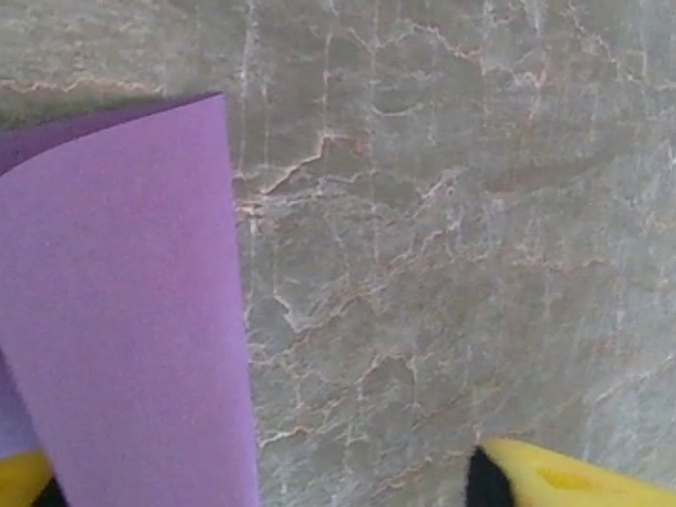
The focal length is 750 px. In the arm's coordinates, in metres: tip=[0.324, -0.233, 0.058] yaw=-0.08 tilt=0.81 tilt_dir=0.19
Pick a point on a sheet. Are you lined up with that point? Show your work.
Sheet: pixel (120, 318)
Going straight down, the gripper lands at: (128, 394)
Gap right in the image ≈ 0.001 m
Gap up in the image ≈ 0.012 m
Image right, in the arm's axes = (cos(yaw), sin(yaw)) = (cos(-0.08), sin(-0.08)) = (0.997, -0.080)
Image up, in the arm's axes = (-sin(yaw), cos(yaw)) = (0.080, 0.997)
Move = gap right × image right + gap up × image up = 0.001 × (0.997, -0.080) + 0.012 × (0.080, 0.997) = (0.002, 0.012) m
Target = tip + move = (0.324, -0.233) + (0.002, 0.012) = (0.326, -0.221) m
Distance to move = √(0.002² + 0.012²) = 0.012 m
Lined up (within 0.02 m)? 0.012 < 0.02, so yes
